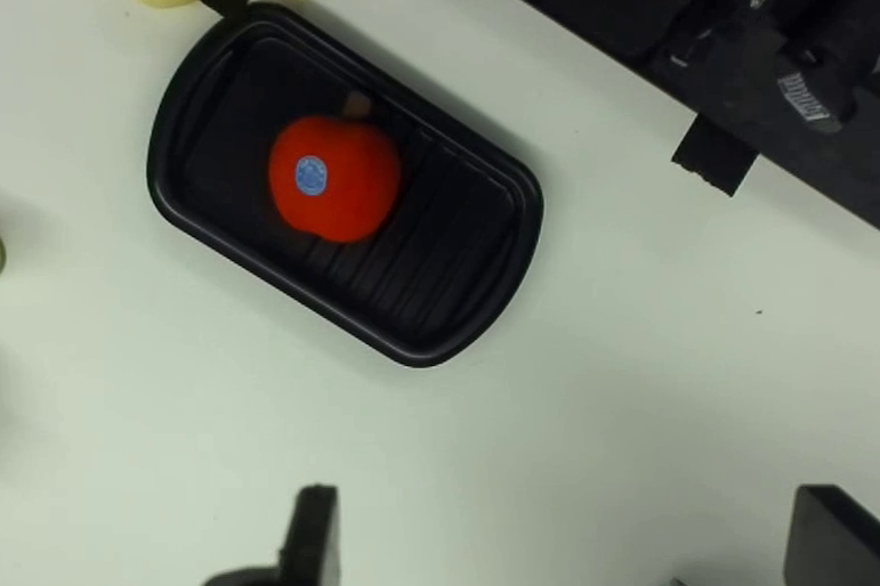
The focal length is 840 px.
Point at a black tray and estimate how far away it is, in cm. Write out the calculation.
Position in the image: (413, 287)
Edge pixels: (173, 78), (508, 299)
Apparent span = √((508 - 173)² + (299 - 78)²) = 401 px
Real span ≈ 25.5 cm
Depth = focal length · real span / apparent span = 840 · 25.5 / 401 = 53.4 cm
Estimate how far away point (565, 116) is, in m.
0.553
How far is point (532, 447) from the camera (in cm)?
60.8
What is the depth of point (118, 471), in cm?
61.1
